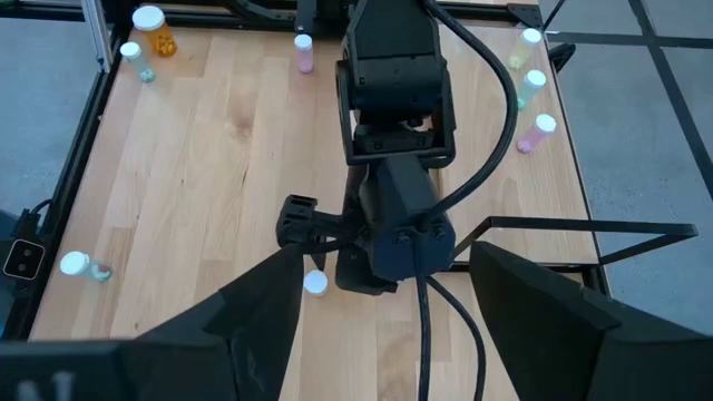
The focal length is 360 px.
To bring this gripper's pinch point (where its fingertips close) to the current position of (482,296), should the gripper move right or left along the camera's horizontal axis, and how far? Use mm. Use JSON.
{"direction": "right", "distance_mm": 25}

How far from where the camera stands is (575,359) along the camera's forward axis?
0.063 metres

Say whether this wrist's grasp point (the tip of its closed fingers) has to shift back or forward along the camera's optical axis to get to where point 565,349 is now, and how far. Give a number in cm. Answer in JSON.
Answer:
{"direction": "back", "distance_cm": 4.4}

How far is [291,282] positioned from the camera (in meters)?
0.088

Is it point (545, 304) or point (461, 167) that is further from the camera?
point (461, 167)

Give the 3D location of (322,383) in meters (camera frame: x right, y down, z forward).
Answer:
(-0.039, 0.225, 0.429)

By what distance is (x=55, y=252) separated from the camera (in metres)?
0.471

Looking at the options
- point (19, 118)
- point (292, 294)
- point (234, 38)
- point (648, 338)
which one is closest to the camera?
point (648, 338)

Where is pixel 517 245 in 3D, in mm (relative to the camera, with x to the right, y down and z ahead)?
(208, 63, 460)

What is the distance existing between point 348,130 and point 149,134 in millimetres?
431

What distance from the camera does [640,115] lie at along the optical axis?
163.8 centimetres

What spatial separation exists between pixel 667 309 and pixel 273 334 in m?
1.744

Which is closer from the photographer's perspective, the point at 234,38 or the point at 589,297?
the point at 589,297

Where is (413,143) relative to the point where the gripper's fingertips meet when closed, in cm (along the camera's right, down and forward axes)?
(3.1, -5.6, 14.6)

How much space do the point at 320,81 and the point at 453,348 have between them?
449mm

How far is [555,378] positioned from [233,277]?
0.455 meters

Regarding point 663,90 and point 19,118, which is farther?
point 663,90

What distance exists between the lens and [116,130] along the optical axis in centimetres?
54.7

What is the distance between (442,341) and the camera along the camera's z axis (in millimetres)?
454

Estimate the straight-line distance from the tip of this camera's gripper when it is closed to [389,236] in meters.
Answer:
0.123

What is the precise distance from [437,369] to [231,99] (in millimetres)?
495

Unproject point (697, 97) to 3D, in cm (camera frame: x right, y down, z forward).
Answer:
(163.6, -47.1, 169.6)

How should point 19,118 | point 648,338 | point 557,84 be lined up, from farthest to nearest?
1. point 19,118
2. point 557,84
3. point 648,338

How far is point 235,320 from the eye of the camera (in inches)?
2.46

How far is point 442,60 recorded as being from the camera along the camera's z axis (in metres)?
0.243

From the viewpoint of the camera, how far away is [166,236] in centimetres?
48.8

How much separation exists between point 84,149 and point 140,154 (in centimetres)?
8.3
